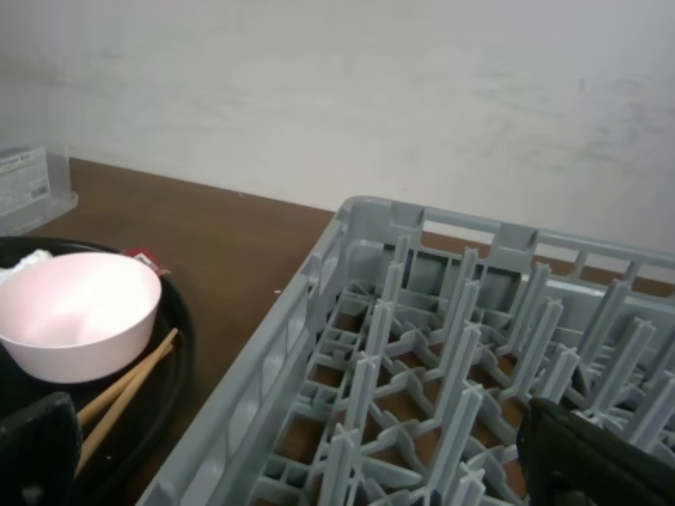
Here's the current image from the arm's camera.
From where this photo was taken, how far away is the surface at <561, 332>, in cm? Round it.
Roughly 42 cm.
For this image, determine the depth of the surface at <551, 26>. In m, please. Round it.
It's 0.51 m away.
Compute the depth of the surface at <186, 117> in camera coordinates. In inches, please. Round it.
It's about 26 in away.
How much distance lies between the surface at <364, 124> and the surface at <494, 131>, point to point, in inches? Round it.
The distance is about 6 in.
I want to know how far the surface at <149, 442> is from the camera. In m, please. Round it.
I'd say 0.26 m.
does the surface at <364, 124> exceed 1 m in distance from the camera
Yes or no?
no
